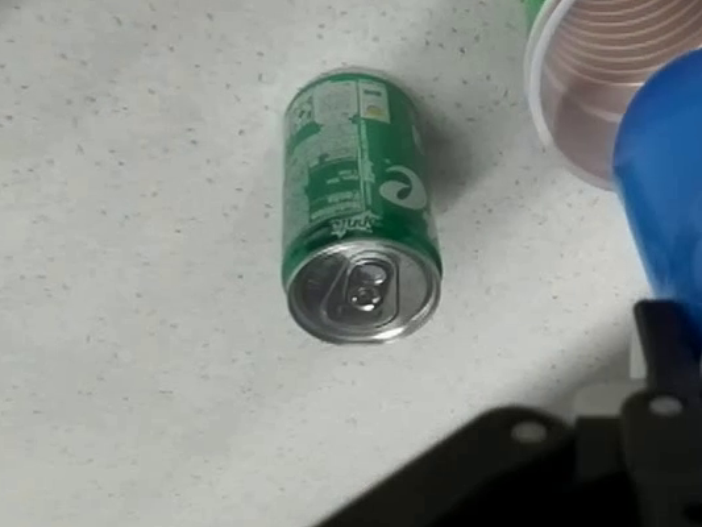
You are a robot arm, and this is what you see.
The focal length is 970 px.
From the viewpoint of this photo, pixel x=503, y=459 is 11 centimetres away.
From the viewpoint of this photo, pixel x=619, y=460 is 12 centimetres away.
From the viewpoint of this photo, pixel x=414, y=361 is 55 centimetres away.
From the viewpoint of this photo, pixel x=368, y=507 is 11 centimetres away.
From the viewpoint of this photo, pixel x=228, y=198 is 45 centimetres away.
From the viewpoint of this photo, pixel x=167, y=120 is 42 centimetres away.
